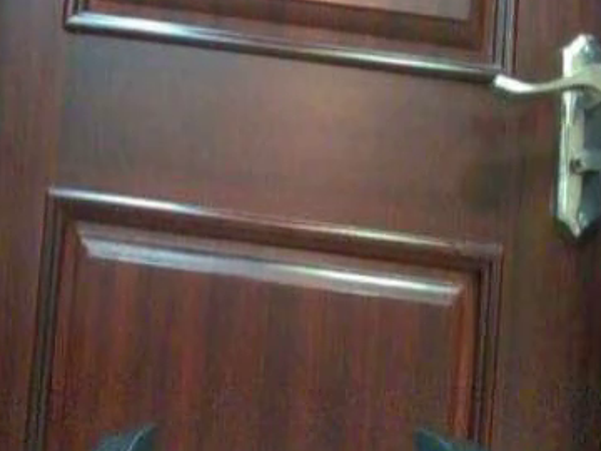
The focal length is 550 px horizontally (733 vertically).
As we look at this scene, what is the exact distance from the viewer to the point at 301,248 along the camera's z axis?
1.758 feet

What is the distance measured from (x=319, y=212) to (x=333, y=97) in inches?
3.45

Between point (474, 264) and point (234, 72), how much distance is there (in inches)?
10.97

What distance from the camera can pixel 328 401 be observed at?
0.53 meters

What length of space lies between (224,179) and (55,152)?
168mm

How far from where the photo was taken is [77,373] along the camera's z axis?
20.07 inches

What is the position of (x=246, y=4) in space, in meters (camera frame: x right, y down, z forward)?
(-0.056, -0.166, 0.549)

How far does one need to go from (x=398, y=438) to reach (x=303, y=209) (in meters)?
0.19

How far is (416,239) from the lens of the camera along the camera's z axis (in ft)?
1.79

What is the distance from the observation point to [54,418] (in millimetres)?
505

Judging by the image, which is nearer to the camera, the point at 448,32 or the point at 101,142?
the point at 101,142

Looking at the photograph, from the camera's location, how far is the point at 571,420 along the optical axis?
543 millimetres

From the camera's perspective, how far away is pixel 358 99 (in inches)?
21.66

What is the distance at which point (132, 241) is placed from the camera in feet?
1.72

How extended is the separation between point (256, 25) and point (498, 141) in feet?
0.84

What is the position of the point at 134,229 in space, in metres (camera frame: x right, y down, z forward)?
(-0.165, 0.003, 0.523)

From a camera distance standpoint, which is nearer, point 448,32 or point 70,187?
point 70,187

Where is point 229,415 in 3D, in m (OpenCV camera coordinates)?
(-0.070, 0.140, 0.521)

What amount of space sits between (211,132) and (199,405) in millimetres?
202

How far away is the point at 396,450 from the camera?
20.96 inches
